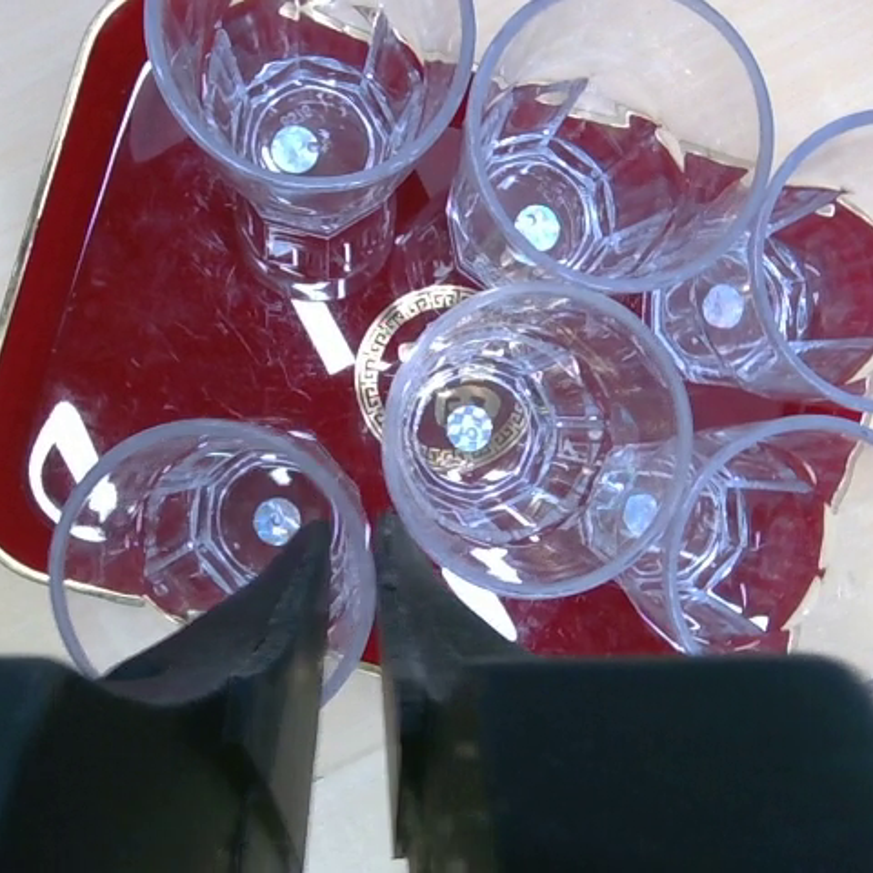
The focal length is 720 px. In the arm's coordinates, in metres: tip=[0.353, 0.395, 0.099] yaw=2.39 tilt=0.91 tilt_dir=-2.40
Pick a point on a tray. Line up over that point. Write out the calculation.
Tray: pixel (139, 326)
Spot straight below the gripper: (341, 515)
Error right in the picture ≈ -0.058 m
Error up in the picture ≈ 0.054 m
Picture right, in the arm's axes = (cos(yaw), sin(yaw)) = (cos(2.39), sin(2.39)) = (-0.731, 0.683)
Picture up, in the arm's axes = (-sin(yaw), cos(yaw)) = (-0.683, -0.731)
Move = error right * picture right + error up * picture up = -0.058 * (-0.731, 0.683) + 0.054 * (-0.683, -0.731) = (0.006, -0.079) m
Target = tip + move = (0.353, 0.395) + (0.006, -0.079) = (0.359, 0.316) m
Distance to move = sqrt(0.006^2 + (-0.079)^2) = 0.079 m
Lined up before moving (within 0.02 m)? 0.079 >= 0.02, so no
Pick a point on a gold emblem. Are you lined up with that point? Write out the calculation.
Gold emblem: pixel (388, 344)
Spot straight below the gripper: (341, 515)
Error right in the picture ≈ 0.014 m
Error up in the picture ≈ 0.049 m
Picture right, in the arm's axes = (cos(yaw), sin(yaw)) = (cos(2.39), sin(2.39)) = (-0.731, 0.683)
Picture up, in the arm's axes = (-sin(yaw), cos(yaw)) = (-0.683, -0.731)
Move = error right * picture right + error up * picture up = 0.014 * (-0.731, 0.683) + 0.049 * (-0.683, -0.731) = (-0.044, -0.026) m
Target = tip + move = (0.353, 0.395) + (-0.044, -0.026) = (0.309, 0.369) m
Distance to move = sqrt((-0.044)^2 + (-0.026)^2) = 0.051 m
Lined up (within 0.02 m)? 0.051 >= 0.02, so no
